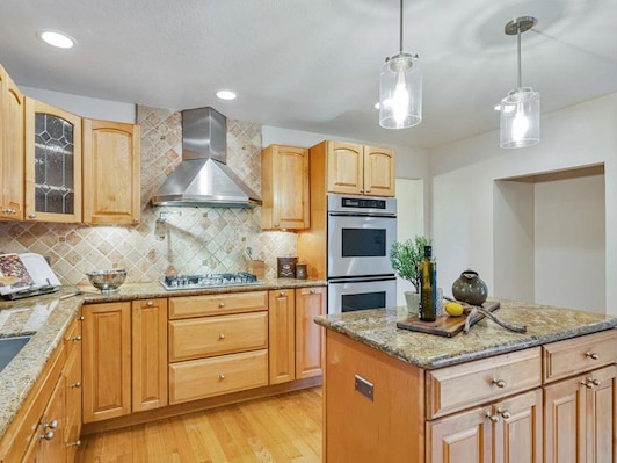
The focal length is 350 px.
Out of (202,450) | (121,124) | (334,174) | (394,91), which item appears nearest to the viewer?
(394,91)

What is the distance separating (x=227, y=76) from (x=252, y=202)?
102 centimetres

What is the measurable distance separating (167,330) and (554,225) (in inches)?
164

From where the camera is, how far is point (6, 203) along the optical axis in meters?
1.74

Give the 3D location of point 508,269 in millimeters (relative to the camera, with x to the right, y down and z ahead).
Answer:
(2210, 428, 3997)

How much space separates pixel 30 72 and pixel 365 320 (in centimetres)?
274

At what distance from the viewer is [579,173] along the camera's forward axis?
12.4 feet

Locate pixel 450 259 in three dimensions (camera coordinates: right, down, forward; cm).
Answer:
(172, 34, 436)

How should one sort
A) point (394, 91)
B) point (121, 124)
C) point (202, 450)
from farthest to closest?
point (121, 124), point (202, 450), point (394, 91)

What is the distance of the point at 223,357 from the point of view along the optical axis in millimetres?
2636

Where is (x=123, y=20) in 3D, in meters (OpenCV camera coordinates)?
(-0.98, -1.11, 1.79)

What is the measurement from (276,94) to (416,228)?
9.27 feet

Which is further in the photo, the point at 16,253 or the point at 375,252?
the point at 375,252

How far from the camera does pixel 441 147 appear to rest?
14.8 ft

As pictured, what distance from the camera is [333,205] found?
3.18m

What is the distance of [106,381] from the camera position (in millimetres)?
2260

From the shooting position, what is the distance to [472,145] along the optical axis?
4.10 metres

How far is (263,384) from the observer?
2.80m

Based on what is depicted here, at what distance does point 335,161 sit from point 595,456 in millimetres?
2530

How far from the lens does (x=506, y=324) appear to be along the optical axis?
1.55 m

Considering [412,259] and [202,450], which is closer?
[412,259]

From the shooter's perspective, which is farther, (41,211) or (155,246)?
(155,246)

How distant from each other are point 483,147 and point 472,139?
0.59 feet
